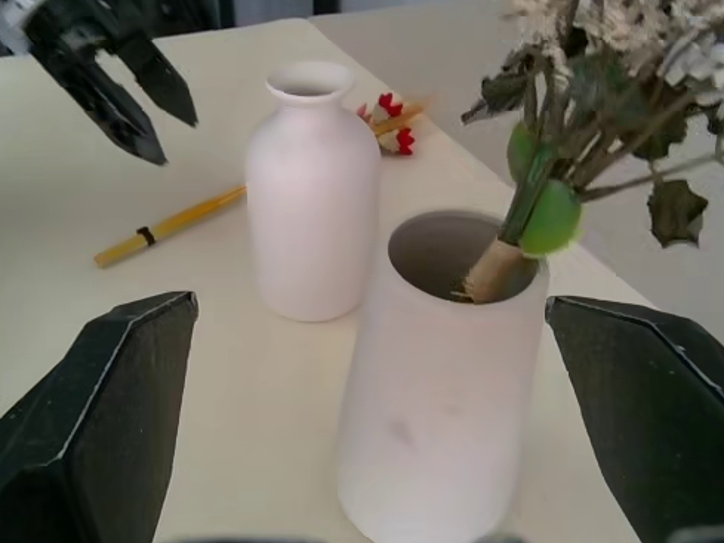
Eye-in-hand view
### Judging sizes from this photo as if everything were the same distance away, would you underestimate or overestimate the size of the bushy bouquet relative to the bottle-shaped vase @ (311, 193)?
Overestimate

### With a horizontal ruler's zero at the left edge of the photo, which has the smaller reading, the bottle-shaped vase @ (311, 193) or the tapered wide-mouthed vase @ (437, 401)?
The bottle-shaped vase

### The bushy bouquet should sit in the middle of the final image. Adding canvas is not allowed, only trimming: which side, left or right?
Left

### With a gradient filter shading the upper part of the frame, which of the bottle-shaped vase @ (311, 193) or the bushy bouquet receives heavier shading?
The bushy bouquet

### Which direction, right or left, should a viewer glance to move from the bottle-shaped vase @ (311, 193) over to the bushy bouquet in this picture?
Right

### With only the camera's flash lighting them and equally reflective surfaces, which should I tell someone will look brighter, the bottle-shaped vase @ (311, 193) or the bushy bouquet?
The bushy bouquet

